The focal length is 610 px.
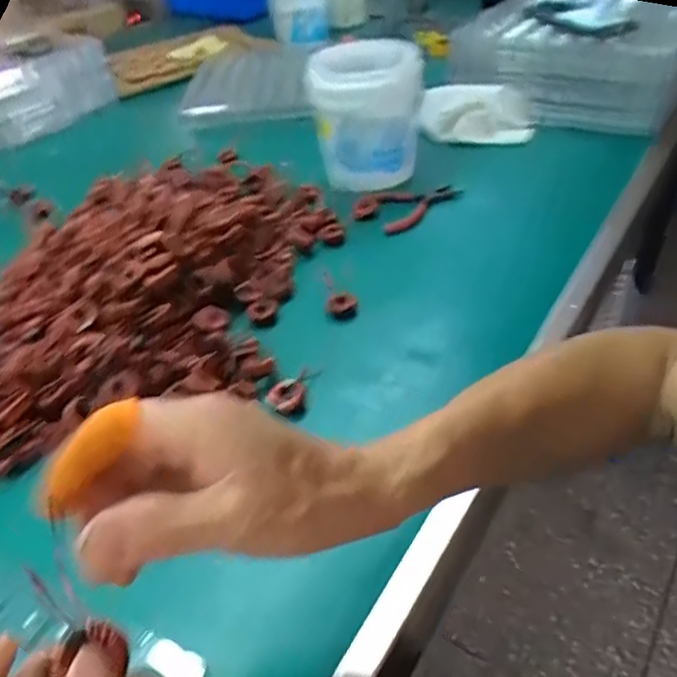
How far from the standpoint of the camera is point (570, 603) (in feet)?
3.481

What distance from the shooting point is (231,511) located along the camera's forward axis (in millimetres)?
232

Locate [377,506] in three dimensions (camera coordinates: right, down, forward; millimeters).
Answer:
(17, 72, 265)

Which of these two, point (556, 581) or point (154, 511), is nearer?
point (154, 511)

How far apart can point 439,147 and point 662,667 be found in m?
0.875

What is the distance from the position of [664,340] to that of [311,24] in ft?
3.229

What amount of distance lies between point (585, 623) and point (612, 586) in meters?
0.090

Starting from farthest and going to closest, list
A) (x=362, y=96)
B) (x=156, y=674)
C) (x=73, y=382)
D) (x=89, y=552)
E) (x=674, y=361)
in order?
(x=362, y=96), (x=73, y=382), (x=674, y=361), (x=156, y=674), (x=89, y=552)

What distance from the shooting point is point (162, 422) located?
0.245m

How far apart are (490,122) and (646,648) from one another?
859 mm

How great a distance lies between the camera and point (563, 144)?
83.5 cm

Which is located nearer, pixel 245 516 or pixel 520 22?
pixel 245 516

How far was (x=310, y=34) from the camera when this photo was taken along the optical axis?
1.088 m

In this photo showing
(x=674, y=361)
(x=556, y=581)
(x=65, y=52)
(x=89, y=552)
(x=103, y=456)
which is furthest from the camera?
(x=556, y=581)

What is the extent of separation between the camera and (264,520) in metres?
0.236

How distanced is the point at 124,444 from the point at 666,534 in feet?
3.865

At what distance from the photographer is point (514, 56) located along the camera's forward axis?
0.788 m

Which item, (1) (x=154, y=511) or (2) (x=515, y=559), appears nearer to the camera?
(1) (x=154, y=511)

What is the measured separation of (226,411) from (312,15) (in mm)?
1082

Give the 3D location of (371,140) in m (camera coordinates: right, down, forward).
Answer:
(0.037, -0.220, 0.683)

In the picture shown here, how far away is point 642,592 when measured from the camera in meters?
1.071

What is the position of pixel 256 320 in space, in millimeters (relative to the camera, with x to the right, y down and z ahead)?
(-72, -16, 544)

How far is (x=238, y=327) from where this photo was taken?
1.763 feet
